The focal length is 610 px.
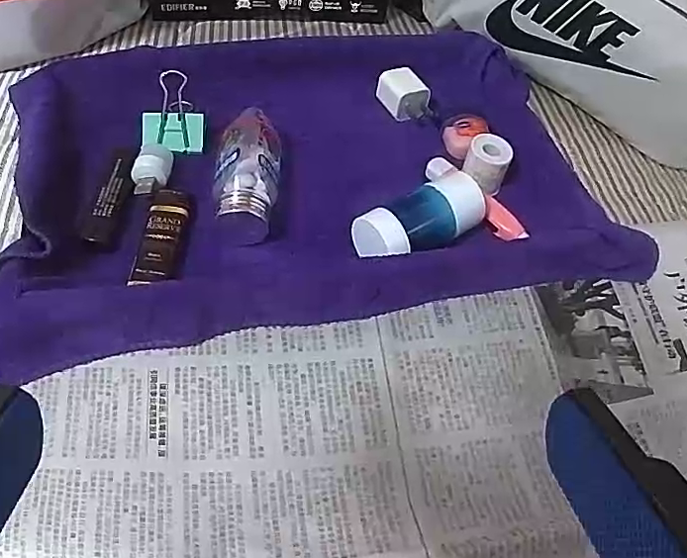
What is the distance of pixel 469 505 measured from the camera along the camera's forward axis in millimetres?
276

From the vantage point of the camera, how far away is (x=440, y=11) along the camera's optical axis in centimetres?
48.9

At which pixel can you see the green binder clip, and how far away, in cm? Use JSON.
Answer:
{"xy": [172, 129], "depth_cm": 37.6}

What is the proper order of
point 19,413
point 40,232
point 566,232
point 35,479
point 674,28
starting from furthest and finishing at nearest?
point 674,28 > point 566,232 > point 40,232 > point 35,479 > point 19,413

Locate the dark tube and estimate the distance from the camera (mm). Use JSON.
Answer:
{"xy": [161, 235], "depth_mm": 331}

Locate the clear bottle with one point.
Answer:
[247,174]

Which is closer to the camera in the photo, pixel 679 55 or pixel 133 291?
pixel 133 291

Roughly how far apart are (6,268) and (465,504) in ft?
0.840

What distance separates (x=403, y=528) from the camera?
267 millimetres

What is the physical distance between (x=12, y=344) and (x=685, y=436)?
0.368 m

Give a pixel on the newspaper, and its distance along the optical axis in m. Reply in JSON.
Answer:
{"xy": [264, 520], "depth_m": 0.261}

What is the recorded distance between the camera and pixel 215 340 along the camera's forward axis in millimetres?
314

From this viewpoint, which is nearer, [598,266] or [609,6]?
[598,266]

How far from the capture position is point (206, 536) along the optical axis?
0.252 m

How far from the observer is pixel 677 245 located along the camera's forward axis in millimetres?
381

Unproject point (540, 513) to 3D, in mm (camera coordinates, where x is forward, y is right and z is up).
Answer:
(273, 98, -117)

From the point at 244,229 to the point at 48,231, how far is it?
0.362ft

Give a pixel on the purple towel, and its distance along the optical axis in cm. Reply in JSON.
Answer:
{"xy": [323, 283], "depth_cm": 30.4}

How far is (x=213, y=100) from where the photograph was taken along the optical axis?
1.360 ft

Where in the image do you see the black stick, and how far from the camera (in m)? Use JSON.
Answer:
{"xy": [108, 196], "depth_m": 0.341}

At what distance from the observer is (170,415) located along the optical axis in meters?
0.287

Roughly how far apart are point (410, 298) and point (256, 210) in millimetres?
97

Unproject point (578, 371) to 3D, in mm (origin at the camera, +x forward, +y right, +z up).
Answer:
(327, 135, -55)
